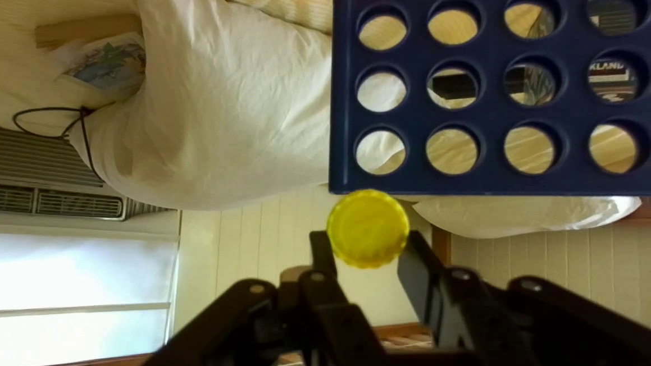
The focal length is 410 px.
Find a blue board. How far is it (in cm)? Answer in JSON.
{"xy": [491, 90], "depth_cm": 19.5}
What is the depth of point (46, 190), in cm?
103.7
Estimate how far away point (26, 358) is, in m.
1.002
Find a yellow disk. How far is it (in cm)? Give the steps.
Position in the image: (368, 229)
Endpoints: (356, 191), (381, 266)
Apparent size = √((381 − 356)² + (266 − 191)²) = 79 px
True size ≈ 3.1 cm
Distance = focal length × true size / apparent size = 410 × 3.1 / 79 = 16.1 cm
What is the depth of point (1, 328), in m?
0.979
